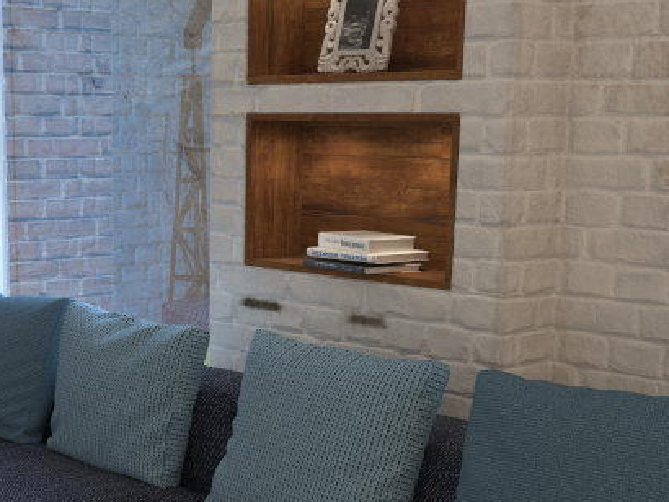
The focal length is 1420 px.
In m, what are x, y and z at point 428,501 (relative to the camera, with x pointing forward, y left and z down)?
(2.79, -0.19, 0.49)

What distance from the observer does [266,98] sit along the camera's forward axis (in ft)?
11.6

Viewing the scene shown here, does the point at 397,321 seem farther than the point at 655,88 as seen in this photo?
Yes

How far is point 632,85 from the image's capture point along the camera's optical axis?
9.87 ft

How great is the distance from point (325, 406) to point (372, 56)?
3.06ft

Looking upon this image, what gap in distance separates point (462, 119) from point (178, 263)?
4.60 ft

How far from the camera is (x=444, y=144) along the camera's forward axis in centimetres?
336

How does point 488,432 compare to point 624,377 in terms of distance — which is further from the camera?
point 624,377

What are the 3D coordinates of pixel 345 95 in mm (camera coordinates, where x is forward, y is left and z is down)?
(3339, -19, -346)

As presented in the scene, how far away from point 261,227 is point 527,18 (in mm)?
927

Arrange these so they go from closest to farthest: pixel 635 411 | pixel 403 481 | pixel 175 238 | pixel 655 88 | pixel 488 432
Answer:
pixel 635 411 → pixel 488 432 → pixel 403 481 → pixel 655 88 → pixel 175 238

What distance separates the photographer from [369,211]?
3.54 m

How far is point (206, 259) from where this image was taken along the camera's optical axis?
416cm

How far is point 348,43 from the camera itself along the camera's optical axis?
3425 millimetres

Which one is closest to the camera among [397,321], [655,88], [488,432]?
[488,432]

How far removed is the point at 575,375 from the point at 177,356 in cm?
89

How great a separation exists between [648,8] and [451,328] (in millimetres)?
742

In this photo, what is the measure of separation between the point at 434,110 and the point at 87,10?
1743 mm

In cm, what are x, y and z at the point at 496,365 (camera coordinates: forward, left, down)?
(305, -34, 25)

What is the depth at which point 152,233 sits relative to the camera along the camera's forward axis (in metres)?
4.34

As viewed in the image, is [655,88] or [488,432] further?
[655,88]

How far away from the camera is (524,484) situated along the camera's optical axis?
2.45 meters

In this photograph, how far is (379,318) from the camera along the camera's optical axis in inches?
130
